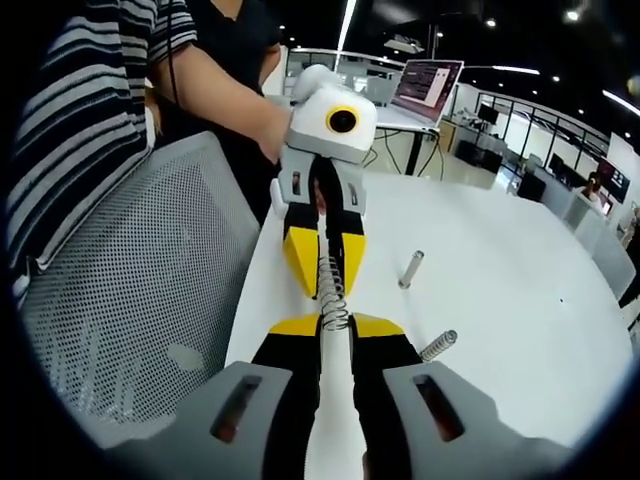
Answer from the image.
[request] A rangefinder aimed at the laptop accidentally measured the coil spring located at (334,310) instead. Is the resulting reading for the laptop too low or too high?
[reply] too low
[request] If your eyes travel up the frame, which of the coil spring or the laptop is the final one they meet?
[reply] the laptop
